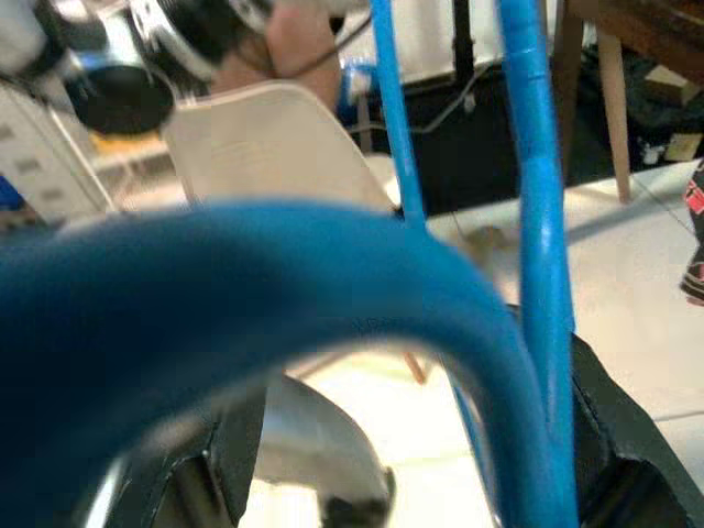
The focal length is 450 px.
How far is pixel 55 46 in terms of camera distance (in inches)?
11.26

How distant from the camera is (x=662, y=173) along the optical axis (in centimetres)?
110.3

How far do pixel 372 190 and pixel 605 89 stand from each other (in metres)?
0.52

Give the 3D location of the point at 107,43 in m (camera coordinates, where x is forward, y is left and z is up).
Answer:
(0.292, 0.161, 0.141)

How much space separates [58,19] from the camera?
282 mm

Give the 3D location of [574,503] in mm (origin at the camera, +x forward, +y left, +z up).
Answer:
(64, -32, -35)

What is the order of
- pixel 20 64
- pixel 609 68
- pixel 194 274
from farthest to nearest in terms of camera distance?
pixel 609 68 → pixel 20 64 → pixel 194 274

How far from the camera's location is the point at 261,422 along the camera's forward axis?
0.09 metres

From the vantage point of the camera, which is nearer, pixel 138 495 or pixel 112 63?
pixel 138 495

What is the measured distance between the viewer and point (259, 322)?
0.136 ft

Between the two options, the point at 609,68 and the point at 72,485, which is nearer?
the point at 72,485

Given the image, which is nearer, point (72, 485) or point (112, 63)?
point (72, 485)

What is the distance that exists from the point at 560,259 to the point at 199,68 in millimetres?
313

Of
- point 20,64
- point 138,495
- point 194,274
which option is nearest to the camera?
point 194,274

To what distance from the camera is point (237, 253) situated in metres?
0.04

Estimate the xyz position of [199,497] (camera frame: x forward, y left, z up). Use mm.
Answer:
(67, 23, -37)

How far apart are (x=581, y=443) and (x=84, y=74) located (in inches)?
13.57

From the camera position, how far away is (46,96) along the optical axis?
0.30m

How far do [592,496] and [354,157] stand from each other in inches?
26.37

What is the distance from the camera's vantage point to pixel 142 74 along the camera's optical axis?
0.996 ft

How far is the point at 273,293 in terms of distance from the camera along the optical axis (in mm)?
39

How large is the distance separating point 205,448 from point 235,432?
0.01 meters
